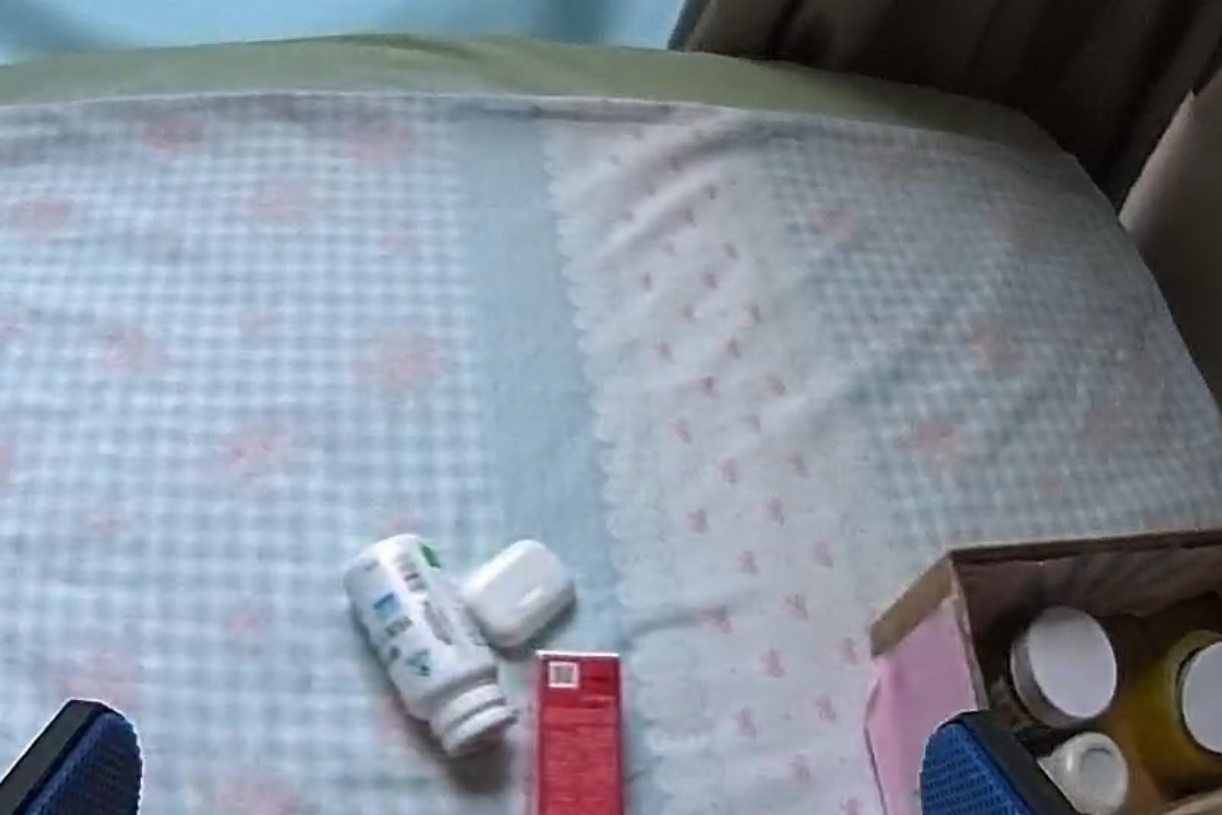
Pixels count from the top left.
Quick check: is the bottle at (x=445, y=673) too wide for fingers that open to 6 cm?
[A] Yes
[B] No
-> [B] No
What horizontal direction, left or right, takes the bottle to the cardboard box at (x=941, y=640) in this picture?
[A] right
[B] left
-> [A] right
Vertical direction only, in the image: which way is the cardboard box at (x=941, y=640) from the red carton at (x=579, y=782), up or down?
[A] down
[B] up
-> [B] up
